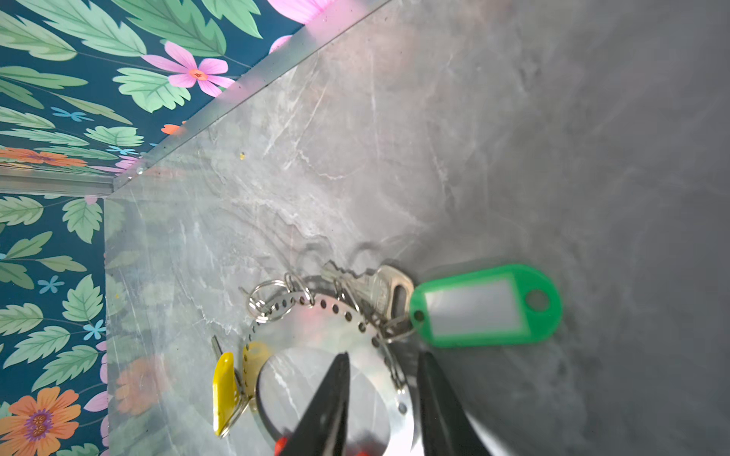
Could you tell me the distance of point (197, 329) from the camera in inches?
8.75

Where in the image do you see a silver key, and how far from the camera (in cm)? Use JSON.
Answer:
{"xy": [375, 284], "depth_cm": 11.5}

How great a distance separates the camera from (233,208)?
189 mm

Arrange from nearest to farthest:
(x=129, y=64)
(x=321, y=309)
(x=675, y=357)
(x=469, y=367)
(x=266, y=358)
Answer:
(x=675, y=357) → (x=469, y=367) → (x=321, y=309) → (x=266, y=358) → (x=129, y=64)

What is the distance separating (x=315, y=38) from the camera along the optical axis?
15.1 centimetres

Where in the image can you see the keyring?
(335,306)

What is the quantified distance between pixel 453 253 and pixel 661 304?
0.055 m

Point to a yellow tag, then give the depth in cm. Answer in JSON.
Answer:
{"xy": [224, 390], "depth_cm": 16.4}

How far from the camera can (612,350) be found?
2.78 inches

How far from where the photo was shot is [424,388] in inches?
3.14

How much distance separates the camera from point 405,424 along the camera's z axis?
0.106m

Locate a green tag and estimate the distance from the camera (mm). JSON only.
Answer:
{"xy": [486, 306], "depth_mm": 89}

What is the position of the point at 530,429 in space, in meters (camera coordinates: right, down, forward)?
(0.047, 0.063, 0.082)

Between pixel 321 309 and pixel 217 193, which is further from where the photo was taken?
pixel 217 193

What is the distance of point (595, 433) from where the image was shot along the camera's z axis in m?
0.073

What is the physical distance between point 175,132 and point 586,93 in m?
0.366

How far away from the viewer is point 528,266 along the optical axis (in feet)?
0.270

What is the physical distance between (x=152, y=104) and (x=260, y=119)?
0.168 m

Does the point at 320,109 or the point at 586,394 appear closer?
the point at 586,394

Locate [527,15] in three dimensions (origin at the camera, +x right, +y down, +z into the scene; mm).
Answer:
(47, -63, 83)

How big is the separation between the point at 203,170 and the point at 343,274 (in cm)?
17.6
